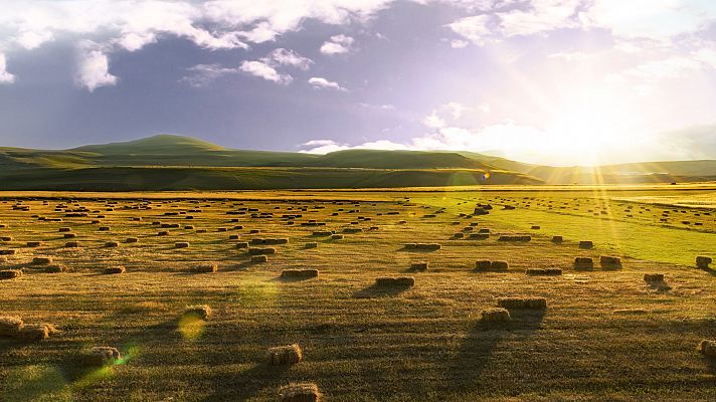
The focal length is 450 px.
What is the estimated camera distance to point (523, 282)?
22.4 meters

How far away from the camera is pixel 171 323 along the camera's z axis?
16156 millimetres

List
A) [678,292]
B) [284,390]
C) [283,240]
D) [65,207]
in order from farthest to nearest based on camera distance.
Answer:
1. [65,207]
2. [283,240]
3. [678,292]
4. [284,390]

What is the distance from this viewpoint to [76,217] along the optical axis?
191 feet

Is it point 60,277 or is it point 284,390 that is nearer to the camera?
point 284,390

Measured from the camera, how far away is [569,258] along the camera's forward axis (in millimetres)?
29656

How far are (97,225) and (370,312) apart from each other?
4326cm

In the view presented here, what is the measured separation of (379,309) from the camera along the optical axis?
17.8 m

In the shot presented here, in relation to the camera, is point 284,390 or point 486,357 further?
point 486,357

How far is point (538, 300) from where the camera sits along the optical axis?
701 inches

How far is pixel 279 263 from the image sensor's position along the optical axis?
27922 millimetres

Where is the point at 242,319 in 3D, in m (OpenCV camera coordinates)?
(-4.31, 4.43, 16.72)

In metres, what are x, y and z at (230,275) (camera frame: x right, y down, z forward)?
(-6.87, 4.05, 24.11)

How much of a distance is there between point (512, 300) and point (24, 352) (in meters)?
17.0

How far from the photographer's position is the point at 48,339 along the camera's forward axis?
1469cm

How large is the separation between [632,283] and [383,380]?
15.5 m

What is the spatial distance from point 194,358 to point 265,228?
119ft

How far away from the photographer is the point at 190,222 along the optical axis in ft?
178

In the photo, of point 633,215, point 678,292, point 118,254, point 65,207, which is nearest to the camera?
point 678,292

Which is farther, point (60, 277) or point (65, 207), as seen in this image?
point (65, 207)

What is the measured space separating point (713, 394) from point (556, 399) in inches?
167

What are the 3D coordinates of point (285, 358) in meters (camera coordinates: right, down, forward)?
(-2.18, 4.71, 13.37)

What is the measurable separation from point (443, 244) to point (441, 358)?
75.3 feet
